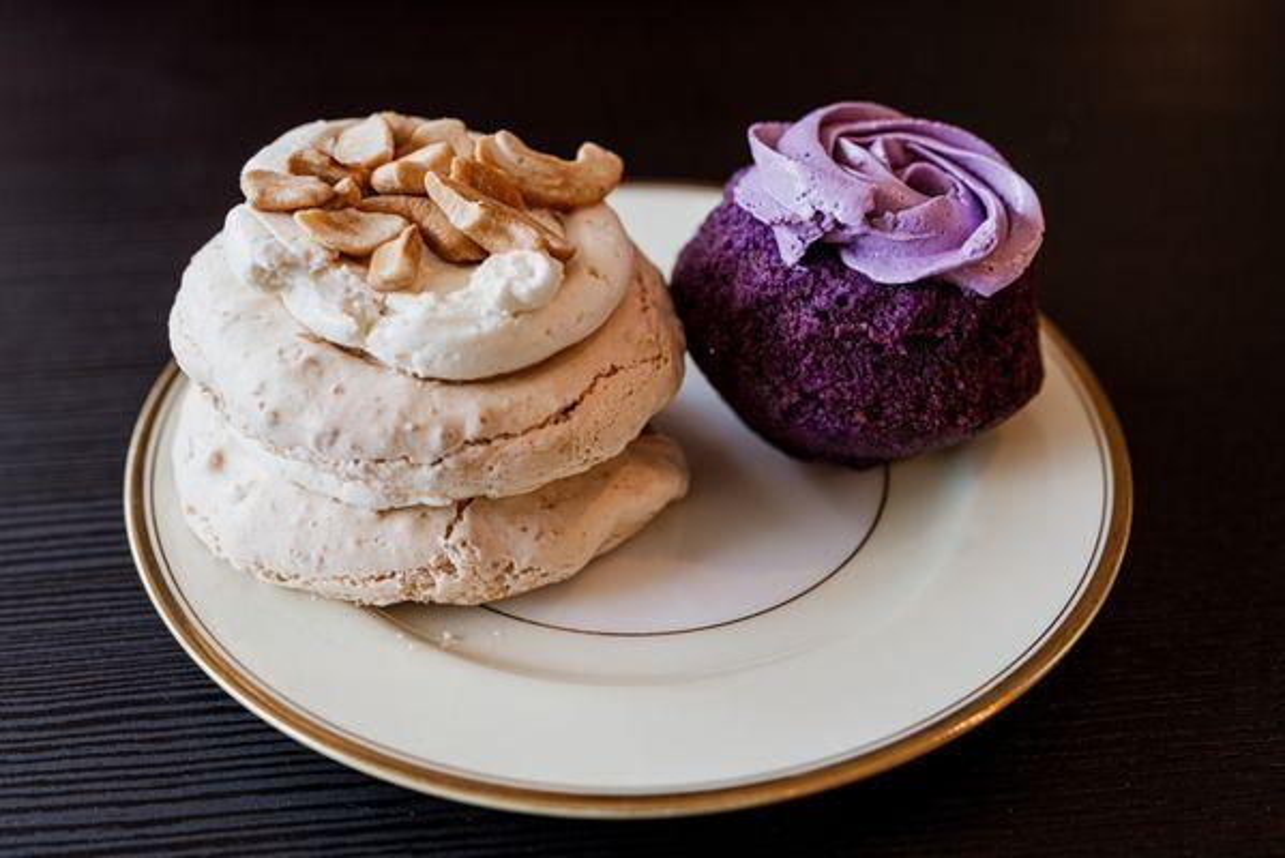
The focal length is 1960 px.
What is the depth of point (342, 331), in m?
0.307
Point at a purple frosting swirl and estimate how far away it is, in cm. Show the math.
Position in the image: (893, 196)
Opposite edges: (756, 161), (1041, 234)
Size in pixels = √((1041 - 756)² + (234 - 161)²) = 294 px
Actual size ≈ 5.0 cm
Depth = focal length × actual size / size in pixels = 1960 × 5.0 / 294 = 33.3 cm
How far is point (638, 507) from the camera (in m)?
0.340
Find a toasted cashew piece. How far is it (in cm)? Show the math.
Position in the image: (494, 219)
Opposite edges: (425, 187), (571, 256)
Size in pixels = √((571 - 425)² + (256 - 187)²) = 161 px
Actual size ≈ 2.6 cm
Depth = focal length × actual size / size in pixels = 1960 × 2.6 / 161 = 31.7 cm
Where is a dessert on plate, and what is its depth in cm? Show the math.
Position in the image: (423, 365)
Opposite edges: (183, 370), (681, 361)
Size in pixels = √((681 - 183)² + (370 - 361)²) = 498 px
Actual size ≈ 8.1 cm
Depth = focal length × actual size / size in pixels = 1960 × 8.1 / 498 = 31.9 cm
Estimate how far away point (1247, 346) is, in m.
0.416
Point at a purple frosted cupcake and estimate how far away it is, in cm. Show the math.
Position in the image: (865, 288)
Opposite edges: (681, 314), (1028, 262)
Size in pixels = √((1028 - 681)² + (314 - 262)²) = 351 px
Actual size ≈ 6.1 cm
Depth = focal length × actual size / size in pixels = 1960 × 6.1 / 351 = 34.1 cm
